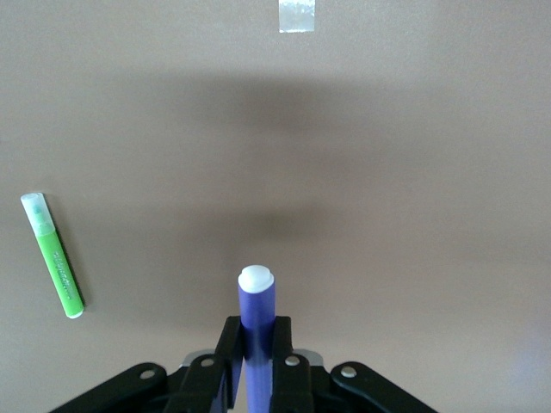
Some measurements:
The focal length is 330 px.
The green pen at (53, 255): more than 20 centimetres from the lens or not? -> Yes
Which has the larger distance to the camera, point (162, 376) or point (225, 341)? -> Point (225, 341)
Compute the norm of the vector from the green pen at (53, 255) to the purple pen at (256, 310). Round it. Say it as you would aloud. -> Twenty-five centimetres
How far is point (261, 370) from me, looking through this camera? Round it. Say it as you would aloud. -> Sixteen centimetres
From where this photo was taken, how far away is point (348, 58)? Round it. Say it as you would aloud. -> Twenty-three centimetres
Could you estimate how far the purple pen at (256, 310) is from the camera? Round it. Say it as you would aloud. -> Fourteen centimetres
